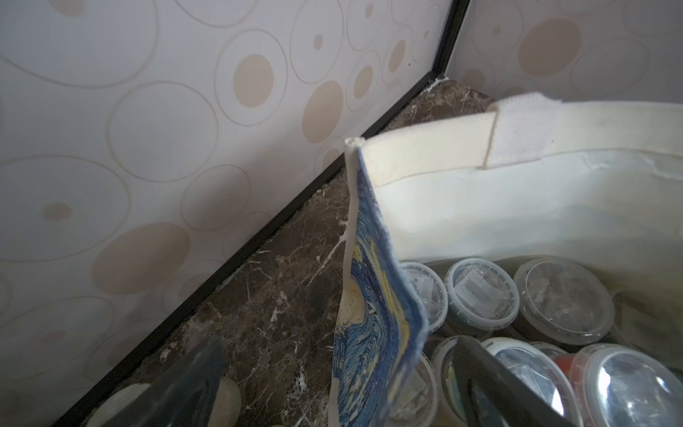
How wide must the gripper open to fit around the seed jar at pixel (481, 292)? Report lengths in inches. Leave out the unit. 2.7
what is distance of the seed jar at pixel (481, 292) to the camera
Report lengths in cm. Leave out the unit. 24.0
